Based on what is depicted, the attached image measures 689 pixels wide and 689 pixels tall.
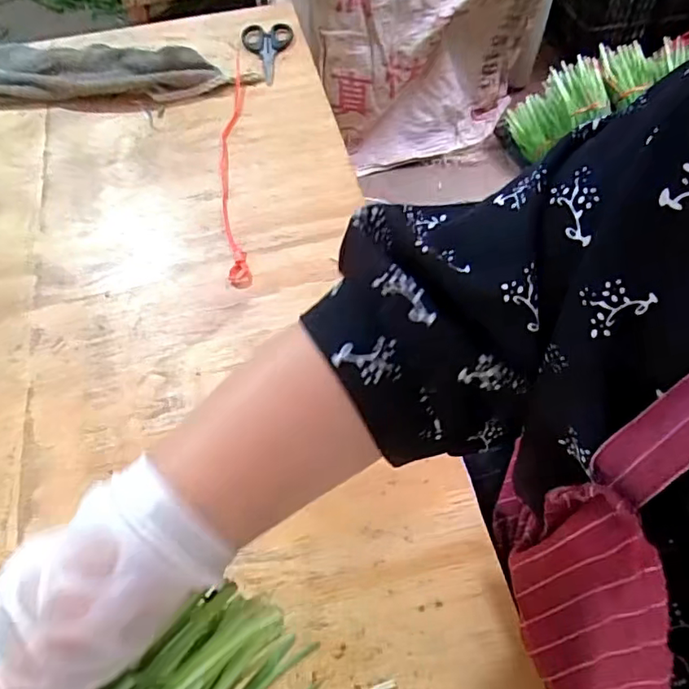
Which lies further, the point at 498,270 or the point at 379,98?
the point at 379,98

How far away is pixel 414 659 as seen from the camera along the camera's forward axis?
0.35m

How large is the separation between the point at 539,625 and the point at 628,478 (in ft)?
0.32

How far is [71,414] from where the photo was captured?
1.488ft

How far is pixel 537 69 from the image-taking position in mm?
1520

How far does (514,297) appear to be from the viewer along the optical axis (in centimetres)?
21.1

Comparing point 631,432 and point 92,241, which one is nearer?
point 631,432

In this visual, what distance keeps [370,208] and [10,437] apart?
353 millimetres

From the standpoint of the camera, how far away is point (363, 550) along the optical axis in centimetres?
38.3

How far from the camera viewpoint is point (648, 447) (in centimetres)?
20.3

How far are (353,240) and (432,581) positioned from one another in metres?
0.24

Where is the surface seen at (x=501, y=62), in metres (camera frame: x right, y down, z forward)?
(0.406, -0.728, 1.417)

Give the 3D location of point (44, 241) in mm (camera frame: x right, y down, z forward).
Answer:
(-282, -98, 554)

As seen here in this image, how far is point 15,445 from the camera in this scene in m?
0.45

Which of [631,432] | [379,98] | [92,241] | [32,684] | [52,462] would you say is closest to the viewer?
[32,684]

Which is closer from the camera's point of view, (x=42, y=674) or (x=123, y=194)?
(x=42, y=674)

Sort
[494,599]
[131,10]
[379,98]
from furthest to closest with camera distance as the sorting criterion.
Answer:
[131,10] → [379,98] → [494,599]

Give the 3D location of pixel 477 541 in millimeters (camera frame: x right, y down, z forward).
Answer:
(91, 132, 381)

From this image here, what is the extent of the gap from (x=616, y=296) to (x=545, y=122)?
1274 mm

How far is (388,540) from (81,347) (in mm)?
295

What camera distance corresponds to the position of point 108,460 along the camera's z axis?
0.43 meters

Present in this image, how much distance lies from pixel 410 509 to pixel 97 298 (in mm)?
325

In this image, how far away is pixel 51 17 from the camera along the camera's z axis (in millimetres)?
1865
